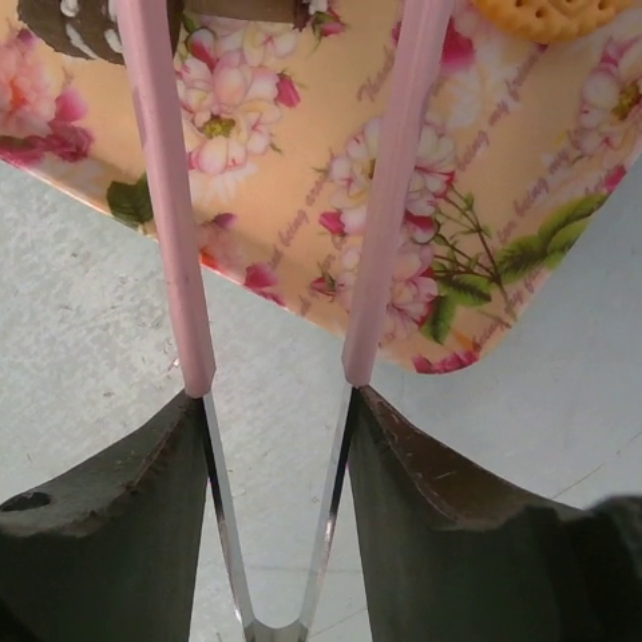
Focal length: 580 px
the floral tray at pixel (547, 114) distance along gripper axis ... 68 millimeters
the floral tray L/R of the fingertips ... right
